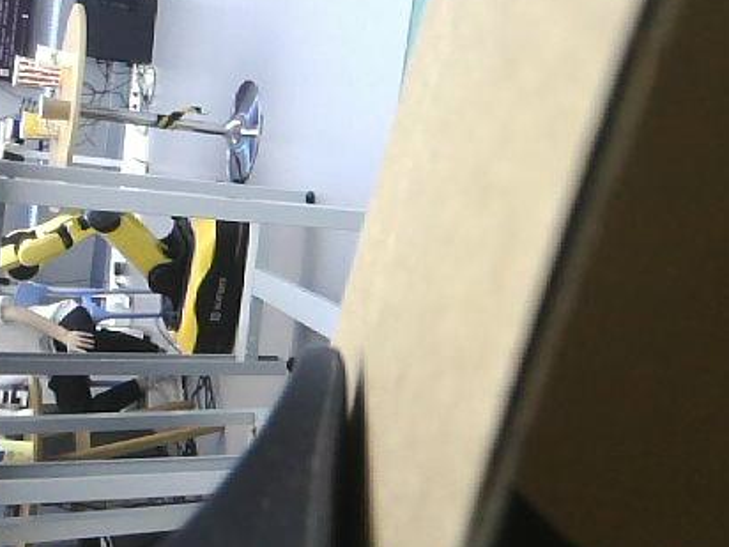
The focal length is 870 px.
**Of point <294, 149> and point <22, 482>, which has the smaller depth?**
Point <22, 482>

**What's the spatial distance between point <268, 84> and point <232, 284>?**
About 0.83 metres

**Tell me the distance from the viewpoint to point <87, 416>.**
About 3.37 metres

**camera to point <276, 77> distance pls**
About 3.45 metres

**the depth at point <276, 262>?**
About 3.40 metres

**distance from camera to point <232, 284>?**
About 3.59 metres

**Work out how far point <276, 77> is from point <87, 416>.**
About 1.49 metres

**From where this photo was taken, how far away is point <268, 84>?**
About 3.52 metres

